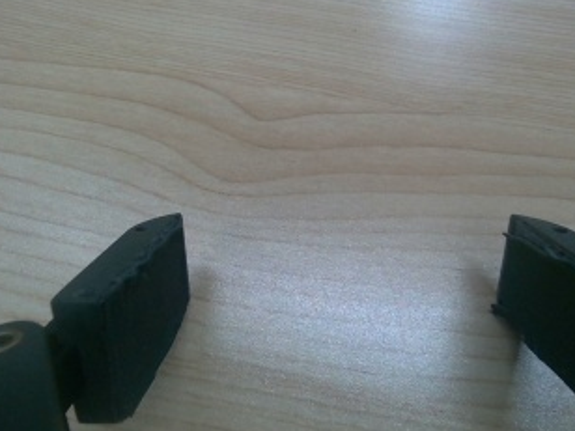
How far off is the surface at x=182, y=334 from whoever took this picture, in m? Answer in a sentence.
Looking through the camera, the surface at x=182, y=334 is about 0.102 m away.
Of the surface at x=400, y=392 and the surface at x=0, y=131, is the latter farther from the camera? True or false?
true
How far off is the surface at x=294, y=152 from the surface at x=284, y=277, in m? Answer in a sentence.
A string stretched from the surface at x=284, y=277 to the surface at x=294, y=152 would measure 0.040 m.
The surface at x=284, y=277 — depth, in m? Answer in a sentence.
From the look of it, the surface at x=284, y=277 is 0.107 m from the camera.
Which is farther out, the surface at x=286, y=340 or the surface at x=294, y=152? Answer in a sentence.
Checking the surface at x=286, y=340 against the surface at x=294, y=152, the farther from the camera turns out to be the surface at x=294, y=152.
Is the gap between the camera and the surface at x=383, y=213 smaller than 0.064 m? True or false?
false
